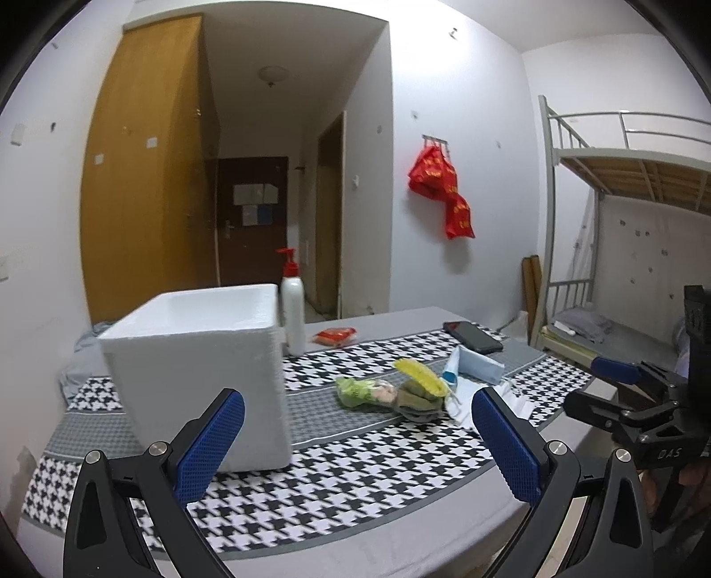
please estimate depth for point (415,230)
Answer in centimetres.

It's 158.4 centimetres away.

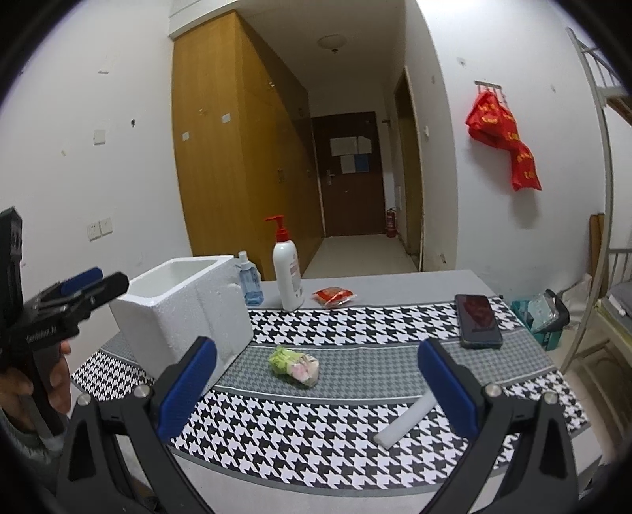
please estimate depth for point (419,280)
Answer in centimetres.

It's 57.1 centimetres away.

